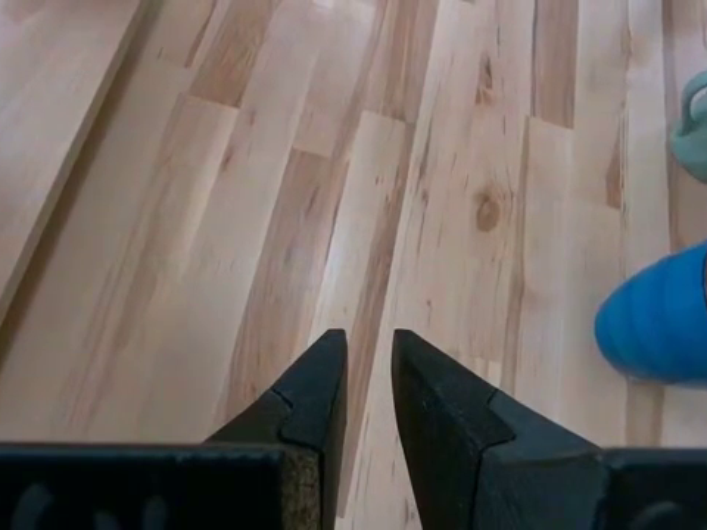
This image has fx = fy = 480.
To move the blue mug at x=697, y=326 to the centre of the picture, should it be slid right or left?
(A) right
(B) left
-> B
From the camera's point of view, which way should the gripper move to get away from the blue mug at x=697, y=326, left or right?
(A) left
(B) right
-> A
